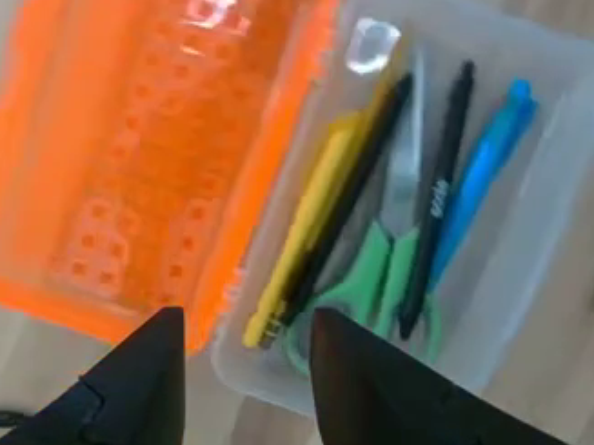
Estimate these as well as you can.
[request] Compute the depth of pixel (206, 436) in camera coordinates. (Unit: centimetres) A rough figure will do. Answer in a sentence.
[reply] Pixel (206, 436) is at a depth of 33 cm.
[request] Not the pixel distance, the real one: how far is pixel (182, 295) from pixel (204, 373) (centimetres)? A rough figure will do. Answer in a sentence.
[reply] The straight-line distance between pixel (182, 295) and pixel (204, 373) is 5 cm.
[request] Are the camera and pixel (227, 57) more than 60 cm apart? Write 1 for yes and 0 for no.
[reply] 0
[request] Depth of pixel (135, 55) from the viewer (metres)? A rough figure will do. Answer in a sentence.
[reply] The z-distance from the camera to pixel (135, 55) is 0.30 m.
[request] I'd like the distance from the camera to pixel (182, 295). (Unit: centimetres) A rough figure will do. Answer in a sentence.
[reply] From where the picture was taken, pixel (182, 295) is about 32 cm away.
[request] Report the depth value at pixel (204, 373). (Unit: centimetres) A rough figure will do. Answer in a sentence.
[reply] The distance between the lens and pixel (204, 373) is 33 cm.
